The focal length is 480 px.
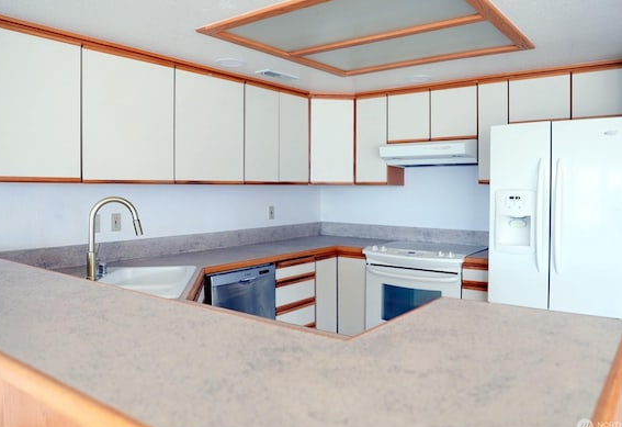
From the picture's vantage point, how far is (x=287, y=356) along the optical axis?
747 mm

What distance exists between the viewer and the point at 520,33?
2363 millimetres

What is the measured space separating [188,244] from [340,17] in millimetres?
1887

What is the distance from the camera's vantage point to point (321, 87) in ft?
12.3

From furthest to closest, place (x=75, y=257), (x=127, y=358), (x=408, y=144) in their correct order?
(x=408, y=144) → (x=75, y=257) → (x=127, y=358)

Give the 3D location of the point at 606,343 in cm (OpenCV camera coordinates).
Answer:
(50, 22, 82)

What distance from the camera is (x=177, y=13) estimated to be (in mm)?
2125

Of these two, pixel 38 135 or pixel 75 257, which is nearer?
pixel 38 135

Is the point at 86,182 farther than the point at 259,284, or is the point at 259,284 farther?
the point at 259,284

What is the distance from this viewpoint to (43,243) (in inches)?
101

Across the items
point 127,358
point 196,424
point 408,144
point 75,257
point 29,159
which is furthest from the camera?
point 408,144

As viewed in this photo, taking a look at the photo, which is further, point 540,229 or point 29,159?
point 540,229

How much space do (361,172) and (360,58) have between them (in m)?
1.25

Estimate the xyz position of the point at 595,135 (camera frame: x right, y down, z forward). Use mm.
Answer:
(1535, -421, 2616)

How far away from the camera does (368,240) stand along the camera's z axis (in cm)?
416

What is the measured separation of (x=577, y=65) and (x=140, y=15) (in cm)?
256

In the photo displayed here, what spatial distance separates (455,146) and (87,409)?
10.1 ft

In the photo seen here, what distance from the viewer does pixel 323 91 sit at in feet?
12.9

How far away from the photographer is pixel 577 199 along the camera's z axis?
105 inches

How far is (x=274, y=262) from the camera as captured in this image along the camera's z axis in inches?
128

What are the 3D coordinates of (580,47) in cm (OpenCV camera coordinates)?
(147, -90, 263)

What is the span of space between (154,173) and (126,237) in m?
0.46

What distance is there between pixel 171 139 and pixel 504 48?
1.96 metres
